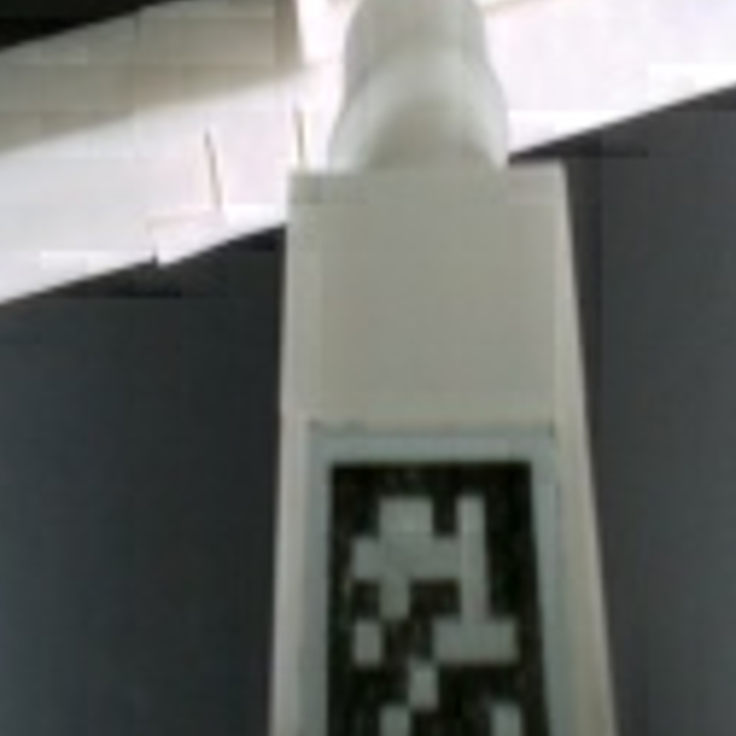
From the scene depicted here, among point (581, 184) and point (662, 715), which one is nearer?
point (581, 184)

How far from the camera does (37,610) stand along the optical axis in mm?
264

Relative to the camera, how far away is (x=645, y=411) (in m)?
0.28

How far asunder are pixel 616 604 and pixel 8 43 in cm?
20.1

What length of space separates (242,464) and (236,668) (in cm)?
4.4

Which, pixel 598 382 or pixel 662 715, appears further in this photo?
pixel 662 715

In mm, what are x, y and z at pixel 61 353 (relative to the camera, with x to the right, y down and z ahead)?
(-79, -2, 240)

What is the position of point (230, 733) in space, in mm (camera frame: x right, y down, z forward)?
(-44, 65, 289)

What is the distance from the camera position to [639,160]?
246 millimetres

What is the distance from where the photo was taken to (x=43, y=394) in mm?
243

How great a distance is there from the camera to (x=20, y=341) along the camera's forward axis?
9.34 inches

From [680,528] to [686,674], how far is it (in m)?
0.04

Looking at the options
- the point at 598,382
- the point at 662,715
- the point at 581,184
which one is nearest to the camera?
the point at 581,184

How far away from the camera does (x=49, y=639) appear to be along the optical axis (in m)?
0.27

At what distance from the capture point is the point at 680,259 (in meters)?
0.26

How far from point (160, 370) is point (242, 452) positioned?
0.087 feet

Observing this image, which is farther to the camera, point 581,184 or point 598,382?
point 598,382

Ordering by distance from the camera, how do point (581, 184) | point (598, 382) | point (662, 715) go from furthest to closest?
point (662, 715)
point (598, 382)
point (581, 184)

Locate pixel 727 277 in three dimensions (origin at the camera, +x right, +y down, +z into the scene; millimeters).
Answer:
(103, -14, 265)

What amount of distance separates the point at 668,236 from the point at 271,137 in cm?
11.9

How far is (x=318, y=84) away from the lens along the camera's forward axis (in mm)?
198

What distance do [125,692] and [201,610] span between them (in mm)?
29

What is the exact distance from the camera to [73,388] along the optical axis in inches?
9.60
